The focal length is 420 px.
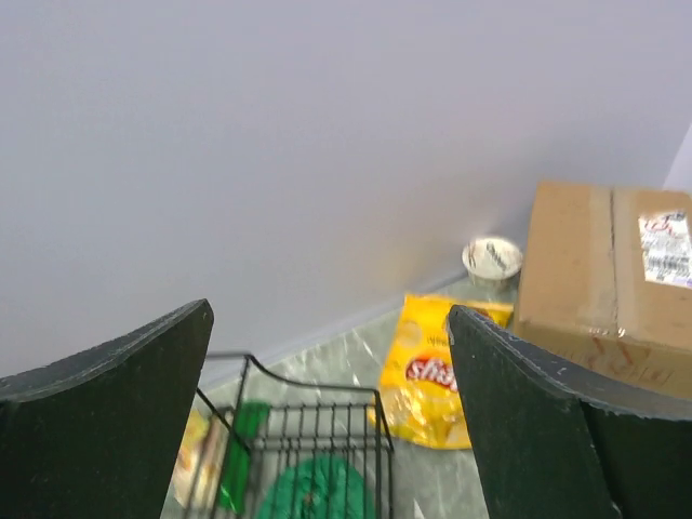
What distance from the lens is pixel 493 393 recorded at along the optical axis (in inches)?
4.05

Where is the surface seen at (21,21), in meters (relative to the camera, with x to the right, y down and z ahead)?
(-0.251, -0.187, 0.326)

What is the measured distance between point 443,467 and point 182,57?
545 millimetres

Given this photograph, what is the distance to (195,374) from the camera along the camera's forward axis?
5.33 inches

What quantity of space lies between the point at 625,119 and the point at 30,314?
2.756 feet

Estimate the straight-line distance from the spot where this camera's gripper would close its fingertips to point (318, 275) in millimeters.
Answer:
474

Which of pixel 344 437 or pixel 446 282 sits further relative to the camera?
pixel 446 282

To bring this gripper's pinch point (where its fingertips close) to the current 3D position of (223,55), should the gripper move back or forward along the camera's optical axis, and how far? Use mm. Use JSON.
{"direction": "forward", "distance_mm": 242}

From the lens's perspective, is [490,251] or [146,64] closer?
[146,64]

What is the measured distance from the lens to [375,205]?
57.8 cm

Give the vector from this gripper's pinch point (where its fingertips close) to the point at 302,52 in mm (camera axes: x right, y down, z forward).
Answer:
(-36, -224, 266)

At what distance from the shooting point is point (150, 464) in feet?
0.345

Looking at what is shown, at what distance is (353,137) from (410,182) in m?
0.117

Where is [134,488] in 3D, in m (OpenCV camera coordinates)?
(-0.049, 0.053, 0.097)

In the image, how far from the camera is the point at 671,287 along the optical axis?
44.7 cm

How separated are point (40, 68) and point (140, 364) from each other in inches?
14.49

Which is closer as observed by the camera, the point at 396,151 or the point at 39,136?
the point at 39,136

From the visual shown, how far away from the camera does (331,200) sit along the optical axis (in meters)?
0.544

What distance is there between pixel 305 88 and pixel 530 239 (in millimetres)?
325

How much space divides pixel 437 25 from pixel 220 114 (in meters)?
0.248

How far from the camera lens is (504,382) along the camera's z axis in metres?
0.096

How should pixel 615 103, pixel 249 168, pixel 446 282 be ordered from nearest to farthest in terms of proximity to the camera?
1. pixel 249 168
2. pixel 615 103
3. pixel 446 282

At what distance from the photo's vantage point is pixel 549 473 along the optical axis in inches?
2.94

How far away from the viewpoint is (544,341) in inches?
17.54

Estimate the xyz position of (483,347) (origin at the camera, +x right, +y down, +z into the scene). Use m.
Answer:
(0.036, 0.022, 0.110)

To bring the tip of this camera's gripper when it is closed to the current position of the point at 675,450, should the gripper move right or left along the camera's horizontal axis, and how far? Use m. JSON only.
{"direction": "right", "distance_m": 0.045}

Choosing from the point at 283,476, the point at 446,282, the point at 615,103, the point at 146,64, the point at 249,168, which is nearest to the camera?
the point at 146,64
